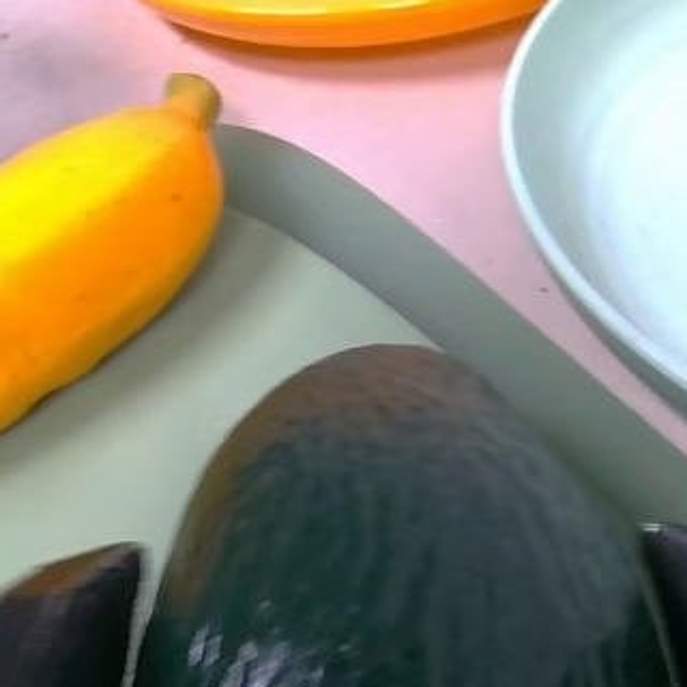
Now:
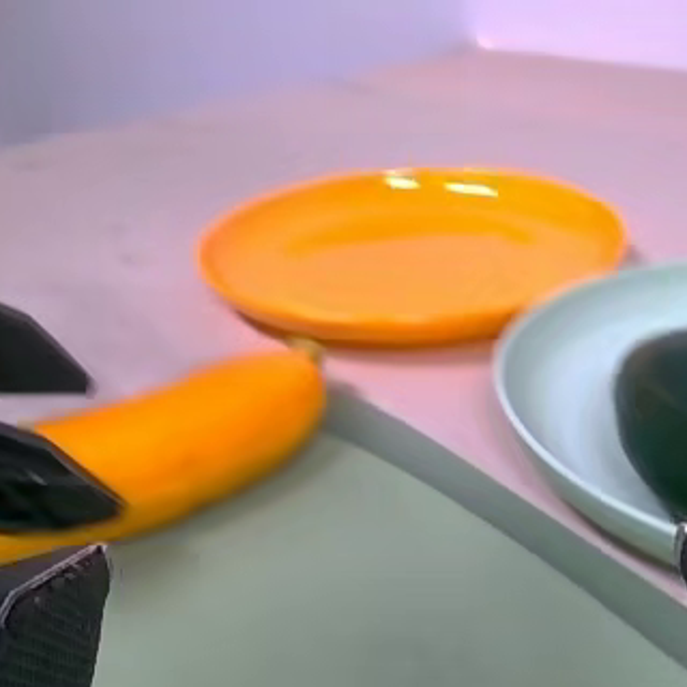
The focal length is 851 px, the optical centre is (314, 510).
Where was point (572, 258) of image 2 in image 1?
out of view
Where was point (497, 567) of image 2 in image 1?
hidden
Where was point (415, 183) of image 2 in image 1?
out of view
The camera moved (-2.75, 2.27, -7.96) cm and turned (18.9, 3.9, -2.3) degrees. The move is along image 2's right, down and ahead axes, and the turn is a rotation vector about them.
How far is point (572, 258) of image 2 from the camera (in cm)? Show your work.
Match in image 1: out of view, so can't triangulate
Estimated depth ≈ 38.7 cm
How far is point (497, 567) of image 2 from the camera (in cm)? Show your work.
Match in image 1: hidden, so can't triangulate
Estimated depth ≈ 22.7 cm
